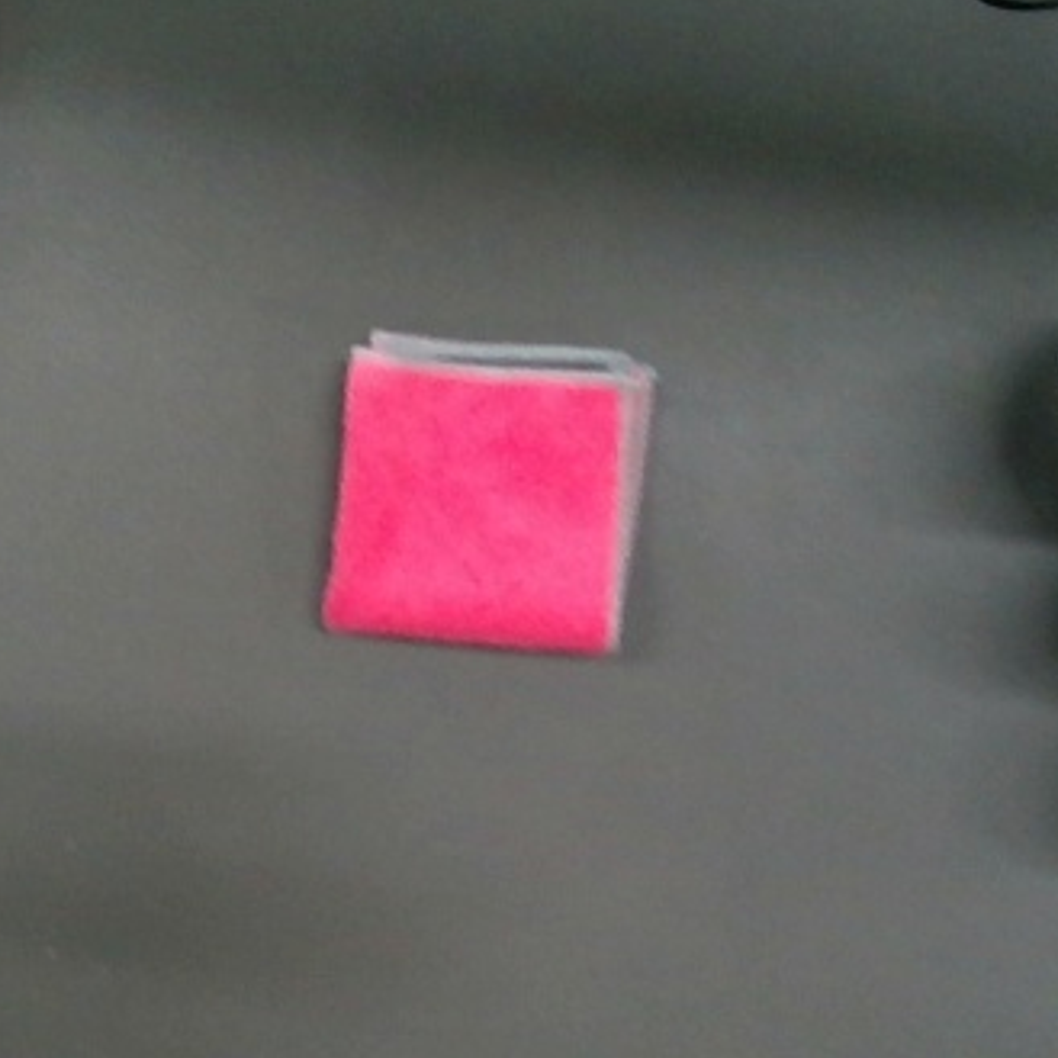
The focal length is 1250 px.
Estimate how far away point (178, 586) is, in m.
0.54
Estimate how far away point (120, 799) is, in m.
0.56
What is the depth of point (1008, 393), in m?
0.49
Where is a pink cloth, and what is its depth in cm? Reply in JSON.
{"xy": [493, 458], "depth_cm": 49.5}
